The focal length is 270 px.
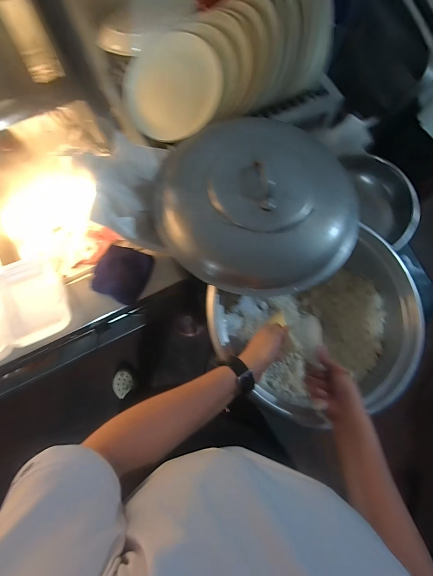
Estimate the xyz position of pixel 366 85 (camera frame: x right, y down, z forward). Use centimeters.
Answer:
(48.4, -65.3, 87.2)

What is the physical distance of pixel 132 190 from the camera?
550mm

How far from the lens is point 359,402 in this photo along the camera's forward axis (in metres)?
0.434

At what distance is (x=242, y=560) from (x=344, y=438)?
0.306 m

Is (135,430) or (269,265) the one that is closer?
(135,430)

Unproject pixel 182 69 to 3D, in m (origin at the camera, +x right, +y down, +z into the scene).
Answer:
(-0.076, -0.486, 0.601)

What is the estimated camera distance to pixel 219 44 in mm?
566

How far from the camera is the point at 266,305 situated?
2.212 ft

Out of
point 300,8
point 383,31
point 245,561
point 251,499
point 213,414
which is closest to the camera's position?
point 245,561

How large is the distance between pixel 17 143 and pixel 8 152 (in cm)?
3.5

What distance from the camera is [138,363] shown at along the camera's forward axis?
133.6 cm

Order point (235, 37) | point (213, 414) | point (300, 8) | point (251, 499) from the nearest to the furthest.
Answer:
1. point (251, 499)
2. point (213, 414)
3. point (300, 8)
4. point (235, 37)

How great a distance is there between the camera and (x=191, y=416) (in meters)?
0.357

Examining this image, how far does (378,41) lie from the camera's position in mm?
784

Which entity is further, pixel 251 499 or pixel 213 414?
pixel 213 414

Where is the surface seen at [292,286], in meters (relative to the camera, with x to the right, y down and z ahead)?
(0.146, -0.002, 0.518)

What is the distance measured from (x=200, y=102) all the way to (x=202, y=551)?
72.9 centimetres

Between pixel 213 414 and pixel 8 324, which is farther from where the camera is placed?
pixel 8 324

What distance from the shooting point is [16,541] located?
162mm

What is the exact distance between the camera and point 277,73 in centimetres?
56.7

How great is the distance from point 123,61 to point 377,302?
2.863 ft

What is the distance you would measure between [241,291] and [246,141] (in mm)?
317

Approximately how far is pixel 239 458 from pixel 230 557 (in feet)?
0.360
